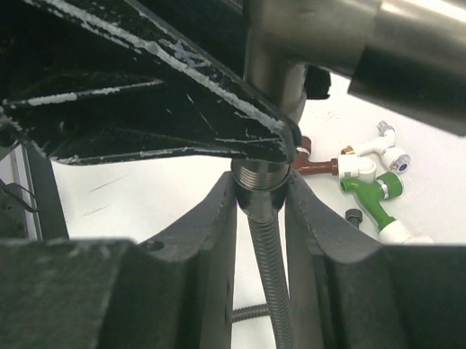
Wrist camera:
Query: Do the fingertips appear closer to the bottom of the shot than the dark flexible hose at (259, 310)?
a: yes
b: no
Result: b
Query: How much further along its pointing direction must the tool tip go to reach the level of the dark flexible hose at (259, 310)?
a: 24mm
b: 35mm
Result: a
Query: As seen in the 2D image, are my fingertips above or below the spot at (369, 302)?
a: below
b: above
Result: b
